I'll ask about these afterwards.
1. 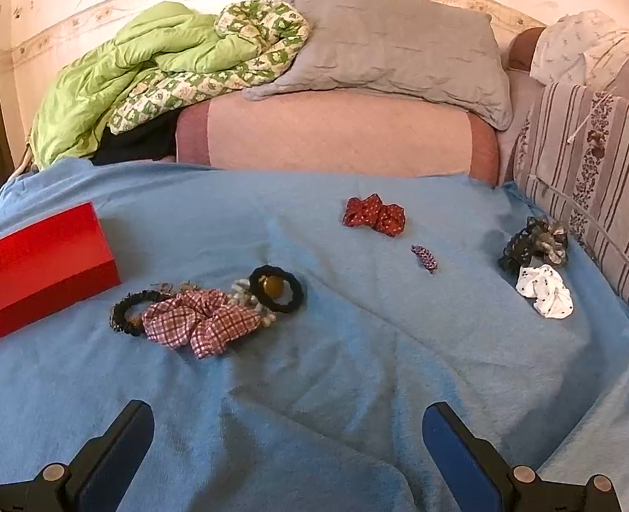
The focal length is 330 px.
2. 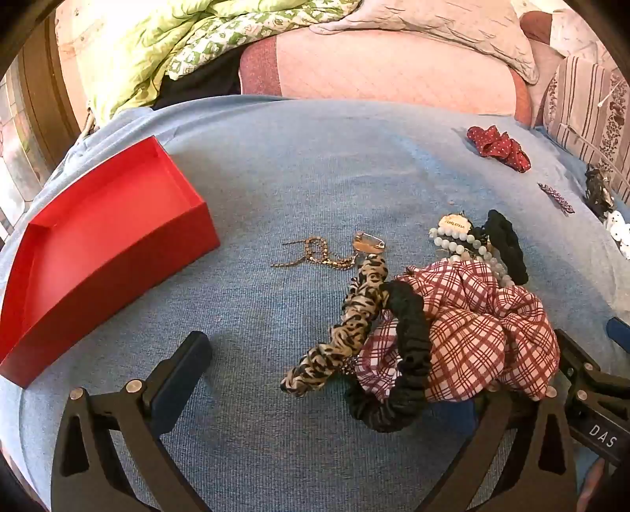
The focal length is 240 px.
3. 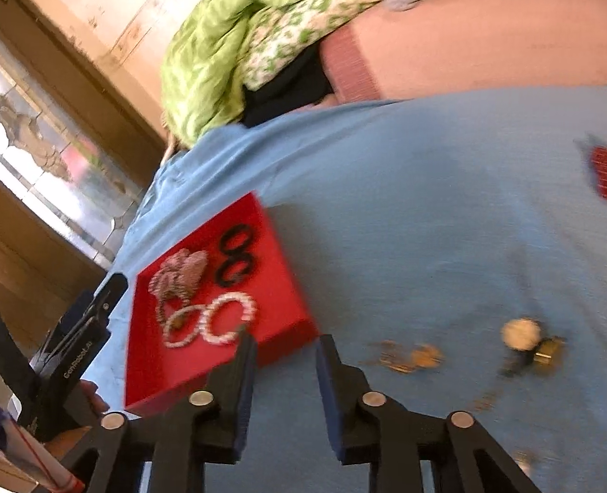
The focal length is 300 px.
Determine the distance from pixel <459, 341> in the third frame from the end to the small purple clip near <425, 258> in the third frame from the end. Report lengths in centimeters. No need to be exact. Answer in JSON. {"answer_cm": 14}
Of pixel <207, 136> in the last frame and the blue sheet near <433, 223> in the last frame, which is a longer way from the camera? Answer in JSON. {"answer": "pixel <207, 136> in the last frame"}
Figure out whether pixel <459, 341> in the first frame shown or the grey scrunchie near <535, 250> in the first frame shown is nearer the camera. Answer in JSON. {"answer": "pixel <459, 341> in the first frame shown"}
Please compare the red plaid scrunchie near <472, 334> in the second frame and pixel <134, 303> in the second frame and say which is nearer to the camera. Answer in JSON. {"answer": "red plaid scrunchie near <472, 334> in the second frame"}
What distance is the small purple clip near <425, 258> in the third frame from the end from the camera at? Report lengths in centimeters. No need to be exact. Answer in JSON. {"answer_cm": 41}
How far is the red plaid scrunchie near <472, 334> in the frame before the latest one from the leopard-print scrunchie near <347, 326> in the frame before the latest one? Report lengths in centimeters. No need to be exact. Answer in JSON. {"answer_cm": 5}
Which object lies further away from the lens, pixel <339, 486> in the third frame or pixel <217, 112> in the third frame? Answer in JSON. {"answer": "pixel <217, 112> in the third frame"}
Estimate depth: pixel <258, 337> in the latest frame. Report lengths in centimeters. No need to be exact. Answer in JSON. {"answer_cm": 28}
